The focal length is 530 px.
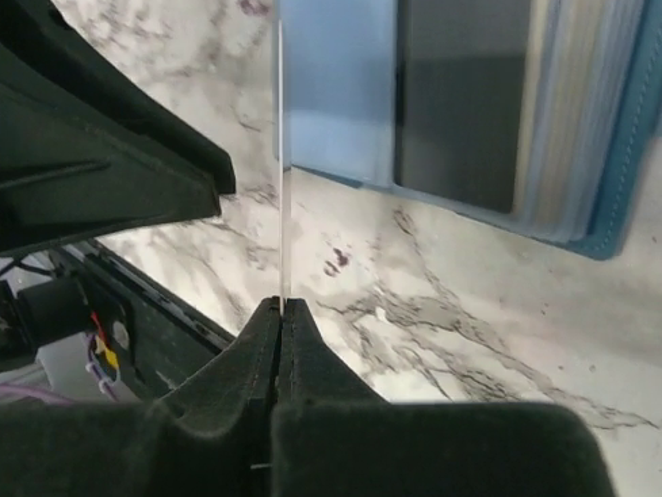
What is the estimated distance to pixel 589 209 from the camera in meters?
0.166

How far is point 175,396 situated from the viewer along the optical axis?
80 millimetres

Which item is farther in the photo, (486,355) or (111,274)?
(111,274)

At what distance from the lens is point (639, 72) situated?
0.487ft

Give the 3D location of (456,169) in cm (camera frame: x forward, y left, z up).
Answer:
(17.9, -4.2, 2.6)

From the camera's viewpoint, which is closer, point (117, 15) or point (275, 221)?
point (275, 221)

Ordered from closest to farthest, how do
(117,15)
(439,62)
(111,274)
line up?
(439,62)
(117,15)
(111,274)

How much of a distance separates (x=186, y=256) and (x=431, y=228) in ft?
0.714

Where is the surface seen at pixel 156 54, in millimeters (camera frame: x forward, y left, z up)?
(333, 112, 124)

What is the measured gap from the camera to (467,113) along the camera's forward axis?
17.0cm

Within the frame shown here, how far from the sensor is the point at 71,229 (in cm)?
17.0

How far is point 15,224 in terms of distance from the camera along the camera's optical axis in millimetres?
171

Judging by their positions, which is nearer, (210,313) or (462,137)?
(462,137)

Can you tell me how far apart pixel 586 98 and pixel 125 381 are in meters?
0.521

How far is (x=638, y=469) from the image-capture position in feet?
0.620

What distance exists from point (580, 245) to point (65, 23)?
0.618 feet

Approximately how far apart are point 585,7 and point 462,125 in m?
0.047

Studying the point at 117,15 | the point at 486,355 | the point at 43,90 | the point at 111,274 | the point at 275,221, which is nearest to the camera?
the point at 43,90

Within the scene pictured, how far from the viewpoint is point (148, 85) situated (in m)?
0.351

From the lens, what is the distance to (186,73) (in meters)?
0.315

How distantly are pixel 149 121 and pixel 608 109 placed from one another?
0.141m

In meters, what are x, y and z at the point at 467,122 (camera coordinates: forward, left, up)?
(0.171, -0.044, 0.040)

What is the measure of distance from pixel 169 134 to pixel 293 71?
0.071 m
